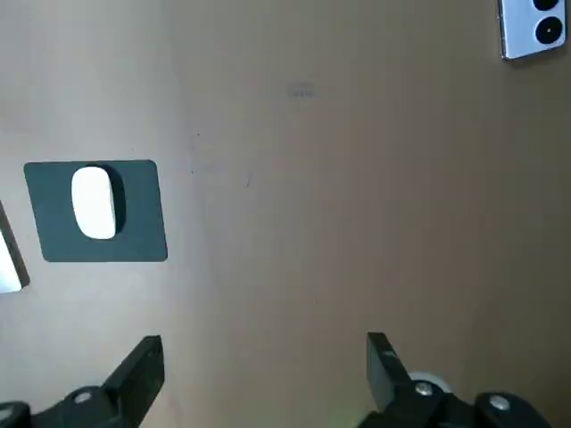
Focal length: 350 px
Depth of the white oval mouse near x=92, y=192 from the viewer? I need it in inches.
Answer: The white oval mouse near x=92, y=192 sits about 20.3 inches away.
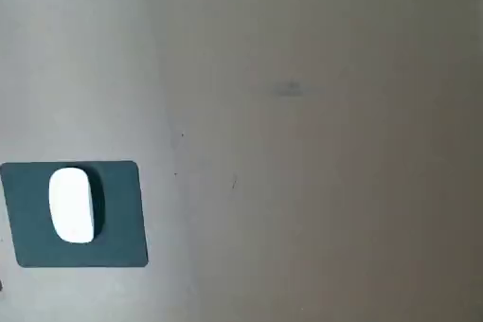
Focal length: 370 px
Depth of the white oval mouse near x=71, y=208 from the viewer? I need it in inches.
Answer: The white oval mouse near x=71, y=208 sits about 20.8 inches away.
